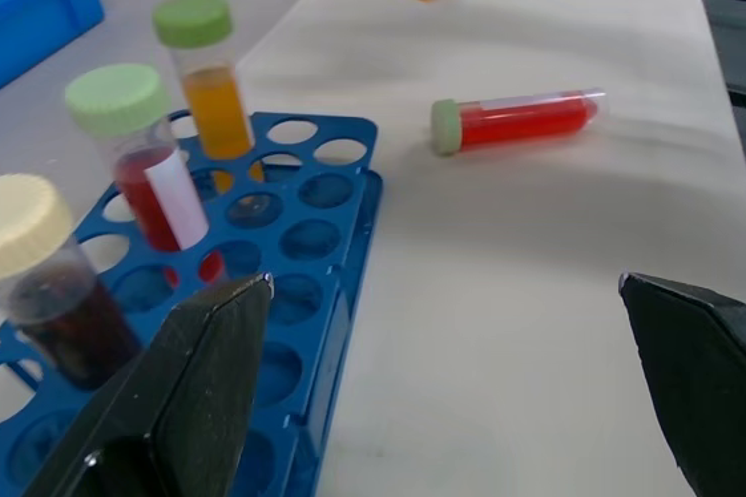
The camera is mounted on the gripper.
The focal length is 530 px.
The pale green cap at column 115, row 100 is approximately 33 millimetres in width.
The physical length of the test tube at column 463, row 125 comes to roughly 112 millimetres.
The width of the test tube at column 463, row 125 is 29 millimetres.
